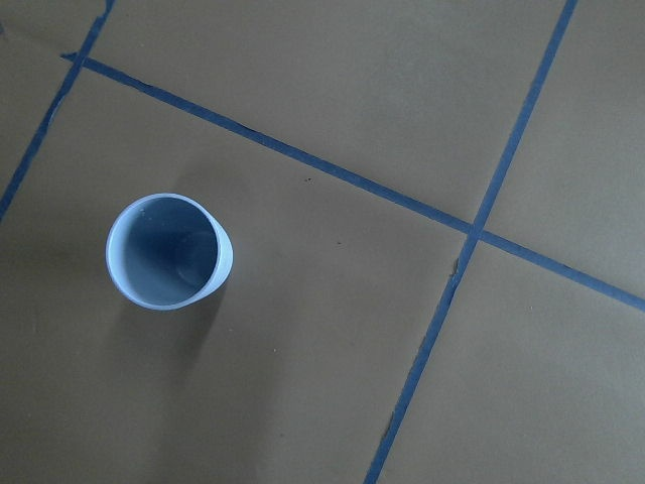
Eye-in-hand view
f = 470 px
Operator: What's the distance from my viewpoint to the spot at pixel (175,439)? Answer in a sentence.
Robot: From the viewpoint of this photo, the spot at pixel (175,439) is 41 centimetres away.
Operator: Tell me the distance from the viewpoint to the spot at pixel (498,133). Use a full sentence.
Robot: The distance between the camera and the spot at pixel (498,133) comes out to 43 centimetres.
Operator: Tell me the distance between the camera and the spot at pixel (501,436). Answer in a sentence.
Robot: The range from the camera to the spot at pixel (501,436) is 41 centimetres.
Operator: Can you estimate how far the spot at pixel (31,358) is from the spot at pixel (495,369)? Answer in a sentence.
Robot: The estimated distance from the spot at pixel (31,358) to the spot at pixel (495,369) is 41 centimetres.
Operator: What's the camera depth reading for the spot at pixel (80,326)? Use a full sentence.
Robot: The distance between the camera and the spot at pixel (80,326) comes out to 41 centimetres.
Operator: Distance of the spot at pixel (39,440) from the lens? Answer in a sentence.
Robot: The z-distance from the camera to the spot at pixel (39,440) is 40 centimetres.
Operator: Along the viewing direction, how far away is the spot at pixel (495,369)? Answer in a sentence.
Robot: The spot at pixel (495,369) appears at a camera distance of 42 centimetres.
